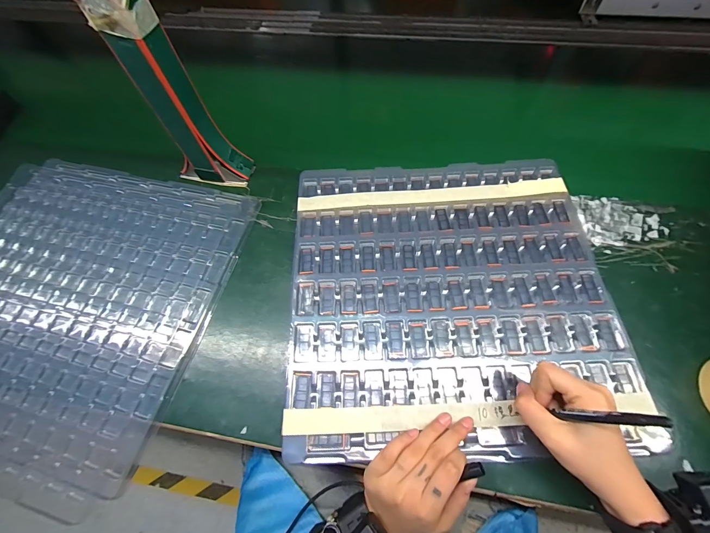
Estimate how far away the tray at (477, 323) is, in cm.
39.2
